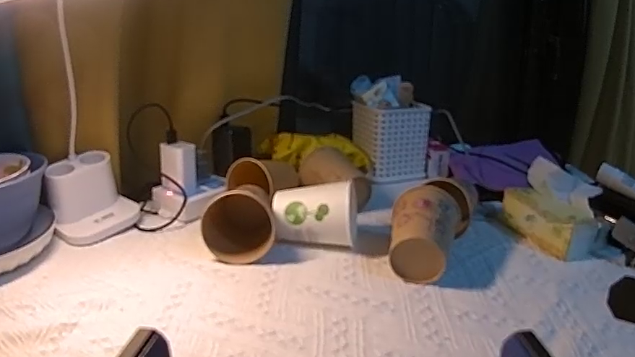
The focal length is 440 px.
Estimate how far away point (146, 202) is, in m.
0.53
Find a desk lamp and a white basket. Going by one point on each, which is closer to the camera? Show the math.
Desk lamp: at (83, 197), depth ~ 45.7 cm
White basket: at (392, 135), depth ~ 64.9 cm
Comparison: 45.7 < 64.9
Answer: desk lamp
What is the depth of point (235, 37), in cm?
53.8
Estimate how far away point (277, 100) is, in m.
0.60
